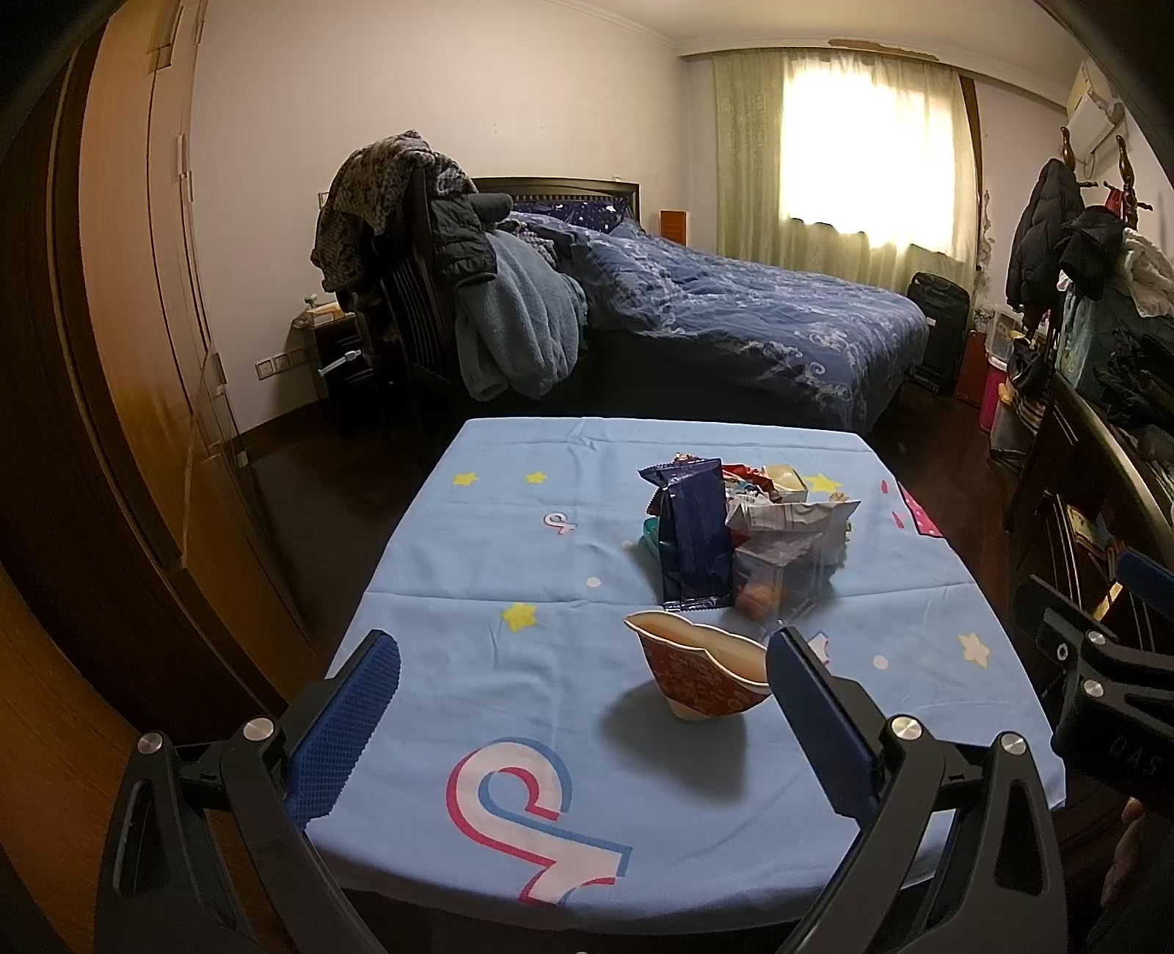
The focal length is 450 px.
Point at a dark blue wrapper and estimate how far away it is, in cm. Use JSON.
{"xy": [694, 535], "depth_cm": 33.6}
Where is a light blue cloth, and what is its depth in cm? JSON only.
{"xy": [469, 660], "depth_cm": 29.2}
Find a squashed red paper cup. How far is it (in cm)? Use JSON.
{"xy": [700, 672], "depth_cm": 22.6}
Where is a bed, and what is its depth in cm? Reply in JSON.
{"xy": [734, 330], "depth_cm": 82.6}
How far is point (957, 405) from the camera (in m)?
2.00
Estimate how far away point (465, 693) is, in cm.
26.9
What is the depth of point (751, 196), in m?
2.70
